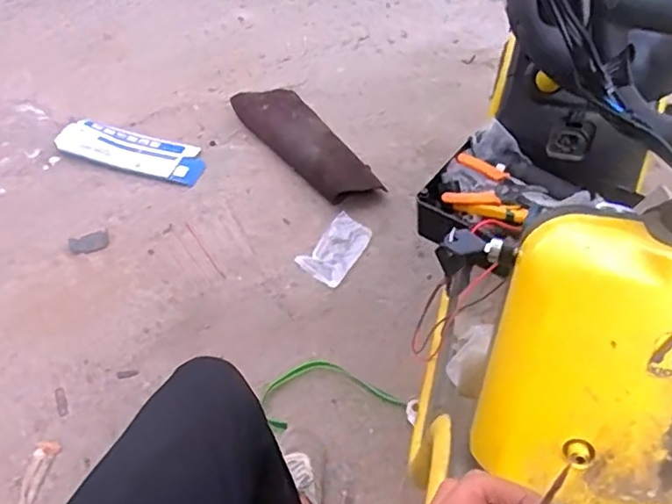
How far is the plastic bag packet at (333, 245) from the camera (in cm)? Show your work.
Opposite edges: (356, 221), (313, 277)
True size ≈ 17.1 cm
Apparent size = √((356 − 313)² + (277 − 221)²) = 71 px
Focal length ≈ 610 px
Distance = focal length × true size ÷ apparent size = 610 × 17.1 ÷ 71 = 146.9 cm
